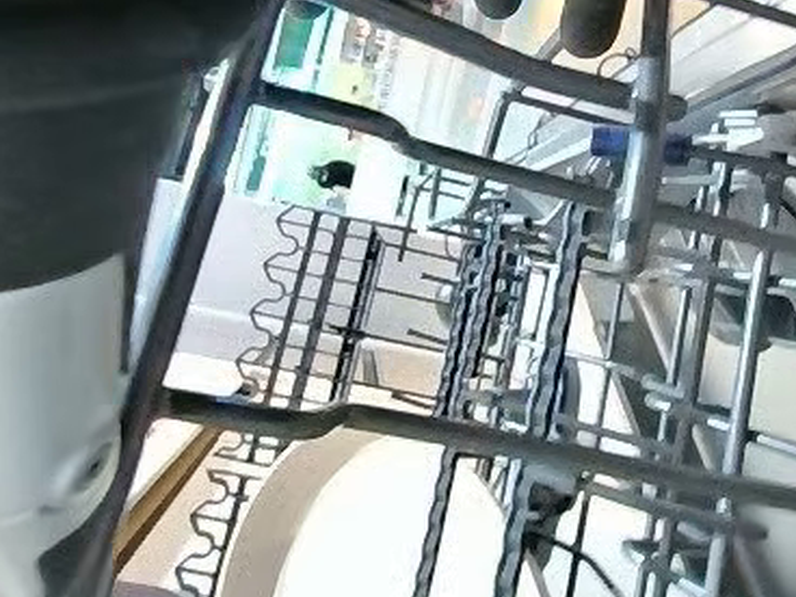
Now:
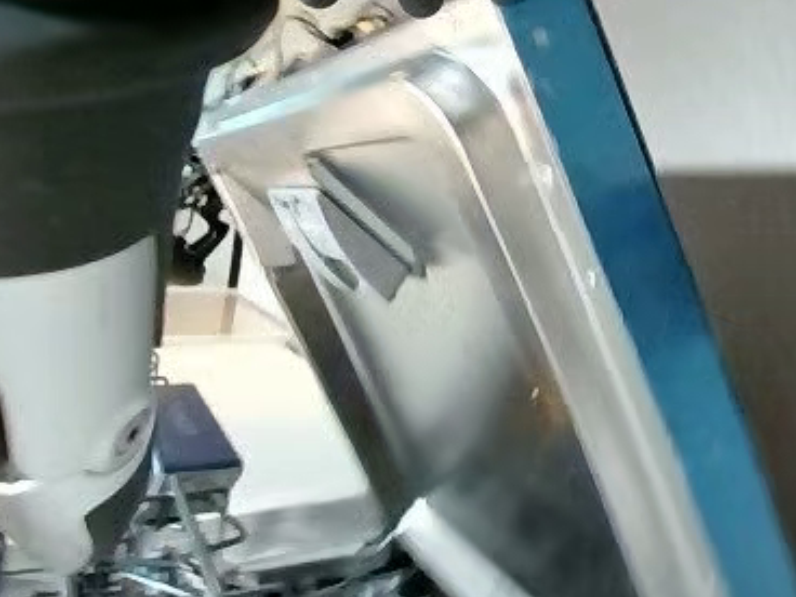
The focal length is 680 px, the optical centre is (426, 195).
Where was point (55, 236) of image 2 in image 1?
on the gripper
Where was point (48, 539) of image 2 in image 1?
moved
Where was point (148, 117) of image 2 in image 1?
on the gripper
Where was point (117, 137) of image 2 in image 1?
on the gripper
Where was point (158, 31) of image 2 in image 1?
on the gripper
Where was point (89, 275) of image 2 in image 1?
on the gripper
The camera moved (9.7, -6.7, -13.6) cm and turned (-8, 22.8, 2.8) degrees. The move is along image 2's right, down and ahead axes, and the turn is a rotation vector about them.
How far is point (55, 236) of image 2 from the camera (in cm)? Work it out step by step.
In image 1: it moves with the camera, so can't triangulate
Estimated depth ≈ 7.8 cm
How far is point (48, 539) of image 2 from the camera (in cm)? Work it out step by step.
In image 1: it moved, so can't triangulate
Estimated depth ≈ 12.5 cm
